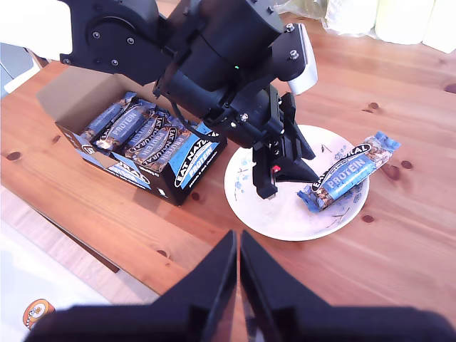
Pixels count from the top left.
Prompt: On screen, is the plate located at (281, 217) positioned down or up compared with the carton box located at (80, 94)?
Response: down

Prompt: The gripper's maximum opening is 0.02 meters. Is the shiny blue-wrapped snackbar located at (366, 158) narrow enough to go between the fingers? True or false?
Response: False.

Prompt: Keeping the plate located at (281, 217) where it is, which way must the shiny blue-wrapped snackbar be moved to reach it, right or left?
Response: left

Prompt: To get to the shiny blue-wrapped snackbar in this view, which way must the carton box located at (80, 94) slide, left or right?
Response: right

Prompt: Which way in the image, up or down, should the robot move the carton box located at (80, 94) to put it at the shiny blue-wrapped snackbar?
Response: down

